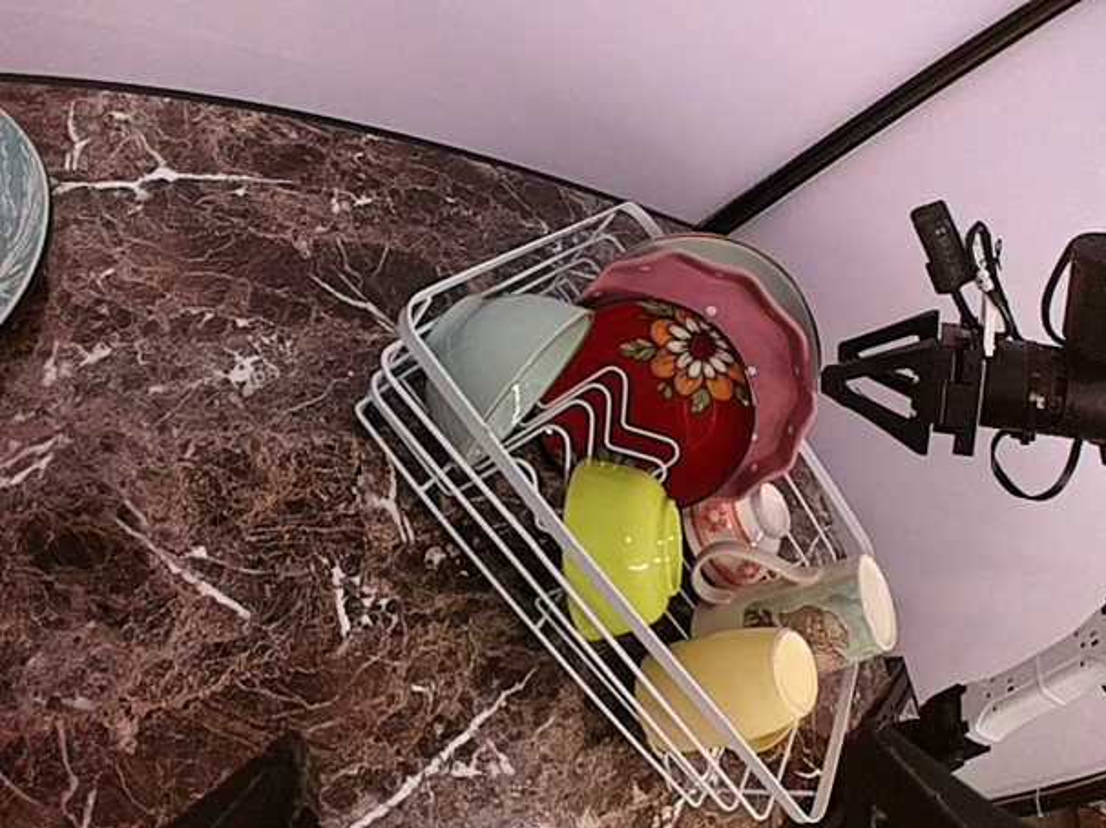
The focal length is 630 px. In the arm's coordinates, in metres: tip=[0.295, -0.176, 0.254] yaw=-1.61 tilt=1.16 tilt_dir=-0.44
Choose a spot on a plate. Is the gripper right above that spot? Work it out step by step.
Plate: pixel (690, 396)
Where the gripper would land: (241, 766)
Offset right in the image ≈ 0.220 m
Offset up in the image ≈ 0.261 m
Image right, in the arm's axes = (cos(yaw), sin(yaw)) = (cos(-1.61), sin(-1.61)) = (-0.039, -0.999)
Image up, in the arm's axes = (-sin(yaw), cos(yaw)) = (0.999, -0.039)
Move = offset right * image right + offset up * image up = 0.220 * (-0.039, -0.999) + 0.261 * (0.999, -0.039) = (0.252, -0.230) m
Target = tip + move = (0.295, -0.176) + (0.252, -0.230) = (0.547, -0.406) m
Length of the move = sqrt(0.252^2 + (-0.230)^2) = 0.341 m
Lined up (within 0.02 m)? 0.341 >= 0.02, so no
